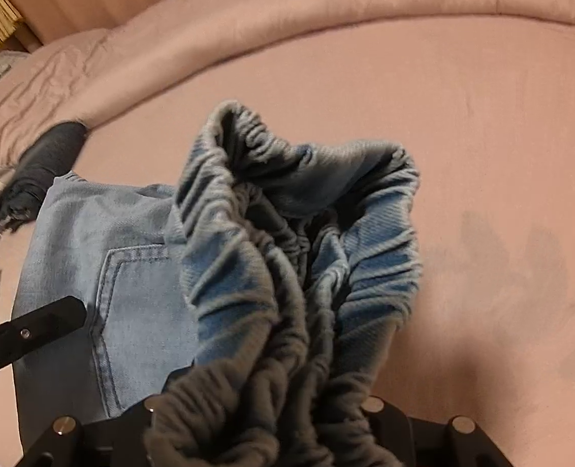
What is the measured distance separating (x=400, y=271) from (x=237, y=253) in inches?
1.96

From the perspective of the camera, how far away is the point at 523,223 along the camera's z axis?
148 millimetres

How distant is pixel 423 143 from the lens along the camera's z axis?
0.212 meters

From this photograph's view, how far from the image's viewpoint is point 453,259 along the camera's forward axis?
15.5 centimetres

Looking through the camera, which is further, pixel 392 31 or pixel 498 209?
pixel 392 31

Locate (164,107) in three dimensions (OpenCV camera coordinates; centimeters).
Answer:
(-18.5, -20.2, 43.8)

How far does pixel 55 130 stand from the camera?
0.459m

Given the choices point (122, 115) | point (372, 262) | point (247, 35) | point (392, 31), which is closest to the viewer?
point (372, 262)

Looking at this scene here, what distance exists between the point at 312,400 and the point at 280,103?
301 mm

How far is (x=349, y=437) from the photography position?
6.5 cm

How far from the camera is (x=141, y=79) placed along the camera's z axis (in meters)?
0.468

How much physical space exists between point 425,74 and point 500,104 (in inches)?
3.28

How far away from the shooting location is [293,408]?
70 mm

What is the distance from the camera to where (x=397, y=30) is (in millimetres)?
342

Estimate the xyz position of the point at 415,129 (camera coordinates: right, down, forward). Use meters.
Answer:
(0.100, -0.083, 0.223)

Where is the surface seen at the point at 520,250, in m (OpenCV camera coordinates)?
(0.130, 0.005, 0.141)

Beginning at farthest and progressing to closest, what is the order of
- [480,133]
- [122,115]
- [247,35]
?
[122,115]
[247,35]
[480,133]

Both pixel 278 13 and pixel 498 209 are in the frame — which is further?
pixel 278 13

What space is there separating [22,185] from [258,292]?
0.542 meters

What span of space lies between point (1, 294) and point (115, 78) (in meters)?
0.435

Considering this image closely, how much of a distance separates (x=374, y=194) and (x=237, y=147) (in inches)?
1.82

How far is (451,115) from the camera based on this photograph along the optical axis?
0.719 ft

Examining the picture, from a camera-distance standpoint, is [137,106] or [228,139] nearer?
[228,139]
